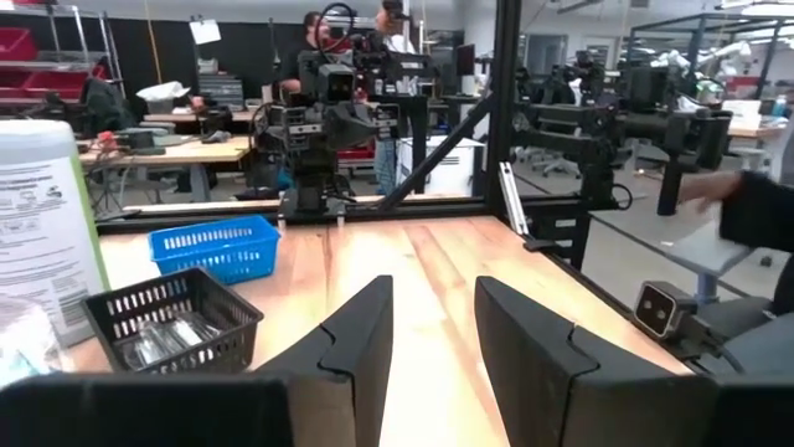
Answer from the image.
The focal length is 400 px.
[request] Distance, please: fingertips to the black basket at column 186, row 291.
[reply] 41.6cm away.
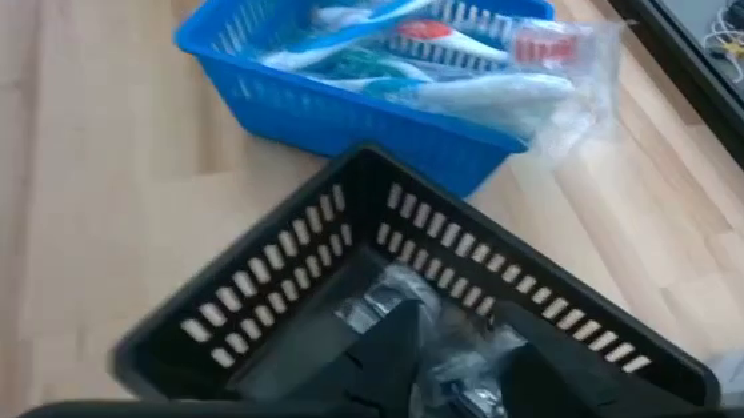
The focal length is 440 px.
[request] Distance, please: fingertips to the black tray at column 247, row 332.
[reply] 9.4cm away.
